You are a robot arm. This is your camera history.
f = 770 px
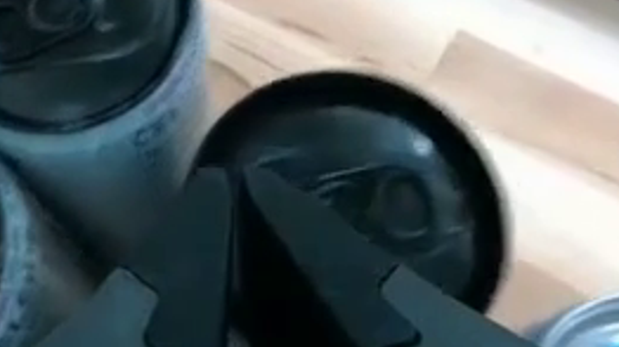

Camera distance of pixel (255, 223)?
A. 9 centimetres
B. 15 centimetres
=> A
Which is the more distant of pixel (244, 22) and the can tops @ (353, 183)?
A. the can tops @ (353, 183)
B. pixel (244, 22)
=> B
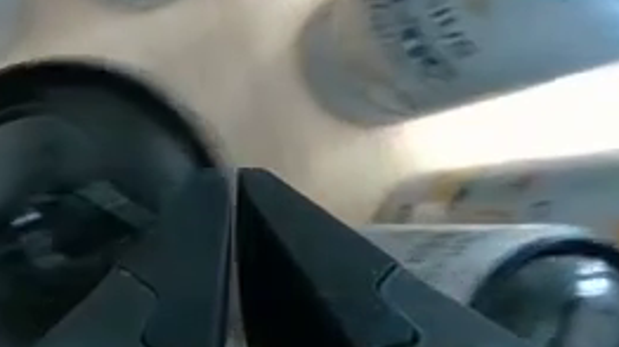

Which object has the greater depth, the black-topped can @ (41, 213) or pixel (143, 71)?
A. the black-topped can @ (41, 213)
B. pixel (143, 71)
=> B
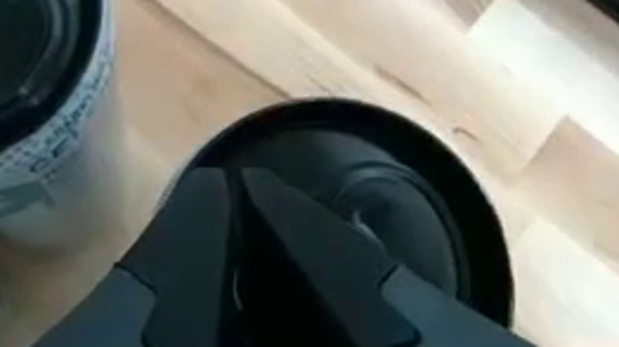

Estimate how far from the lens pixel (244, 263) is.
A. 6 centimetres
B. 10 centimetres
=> B
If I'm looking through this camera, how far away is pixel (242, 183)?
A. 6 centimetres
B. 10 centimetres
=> B
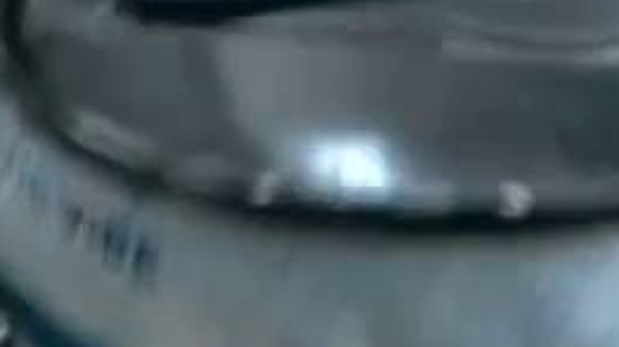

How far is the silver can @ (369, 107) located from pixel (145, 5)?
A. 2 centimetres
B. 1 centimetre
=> A
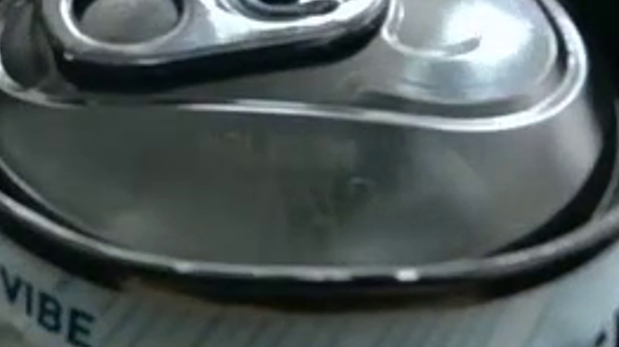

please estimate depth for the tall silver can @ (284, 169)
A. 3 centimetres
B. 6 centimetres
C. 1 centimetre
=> B
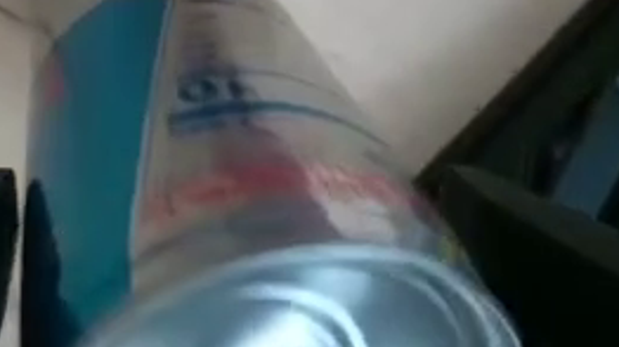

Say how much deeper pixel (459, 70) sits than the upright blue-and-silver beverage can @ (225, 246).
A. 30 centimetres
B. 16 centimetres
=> B
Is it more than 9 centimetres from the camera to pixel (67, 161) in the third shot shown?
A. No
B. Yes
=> B
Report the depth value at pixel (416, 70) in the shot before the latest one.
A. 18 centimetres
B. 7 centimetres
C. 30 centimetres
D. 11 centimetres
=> B
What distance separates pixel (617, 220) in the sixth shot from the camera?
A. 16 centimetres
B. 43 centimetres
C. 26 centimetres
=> C
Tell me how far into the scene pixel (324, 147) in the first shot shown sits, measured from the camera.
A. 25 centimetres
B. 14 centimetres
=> B
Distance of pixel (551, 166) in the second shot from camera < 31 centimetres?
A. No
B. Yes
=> B
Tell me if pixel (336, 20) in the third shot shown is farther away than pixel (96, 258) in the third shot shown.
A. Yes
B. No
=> A
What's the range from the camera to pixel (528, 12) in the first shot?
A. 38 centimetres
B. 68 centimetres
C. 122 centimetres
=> A
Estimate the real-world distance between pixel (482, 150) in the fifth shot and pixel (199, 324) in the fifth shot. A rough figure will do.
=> 3 centimetres
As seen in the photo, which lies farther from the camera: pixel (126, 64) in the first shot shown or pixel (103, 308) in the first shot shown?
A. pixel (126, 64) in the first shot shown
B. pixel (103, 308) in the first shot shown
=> A
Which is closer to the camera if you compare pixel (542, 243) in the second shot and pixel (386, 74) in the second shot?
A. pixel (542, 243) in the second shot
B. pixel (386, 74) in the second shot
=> A
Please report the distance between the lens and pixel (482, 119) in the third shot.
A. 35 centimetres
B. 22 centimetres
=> A
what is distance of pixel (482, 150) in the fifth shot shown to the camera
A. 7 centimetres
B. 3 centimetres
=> A
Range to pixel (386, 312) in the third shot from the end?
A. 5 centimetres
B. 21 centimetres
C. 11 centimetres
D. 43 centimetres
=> A
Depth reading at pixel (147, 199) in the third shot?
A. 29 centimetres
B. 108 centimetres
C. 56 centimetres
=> A
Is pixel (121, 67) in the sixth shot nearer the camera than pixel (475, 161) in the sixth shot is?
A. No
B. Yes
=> B
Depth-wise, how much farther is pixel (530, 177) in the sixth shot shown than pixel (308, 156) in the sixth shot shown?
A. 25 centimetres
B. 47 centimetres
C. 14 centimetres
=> C
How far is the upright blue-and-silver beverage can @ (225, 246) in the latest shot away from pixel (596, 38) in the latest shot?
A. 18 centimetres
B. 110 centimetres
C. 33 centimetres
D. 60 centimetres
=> A
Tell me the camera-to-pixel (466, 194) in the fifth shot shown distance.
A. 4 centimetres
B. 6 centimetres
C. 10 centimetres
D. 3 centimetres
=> B
